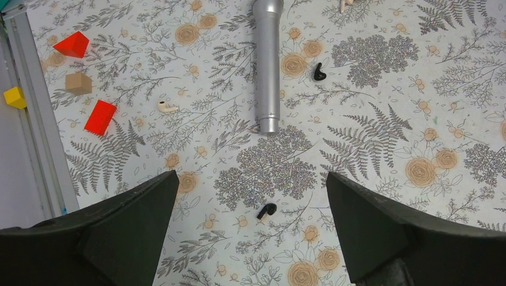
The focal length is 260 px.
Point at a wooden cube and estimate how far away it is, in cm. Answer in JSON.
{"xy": [78, 81], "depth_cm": 38.7}
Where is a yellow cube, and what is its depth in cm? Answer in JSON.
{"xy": [15, 98], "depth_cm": 43.3}
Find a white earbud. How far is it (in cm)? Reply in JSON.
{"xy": [164, 108], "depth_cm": 38.4}
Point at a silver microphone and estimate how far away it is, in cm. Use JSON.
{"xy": [269, 113], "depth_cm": 35.6}
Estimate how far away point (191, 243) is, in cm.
35.1
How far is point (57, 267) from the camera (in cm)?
6.1
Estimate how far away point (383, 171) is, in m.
0.355
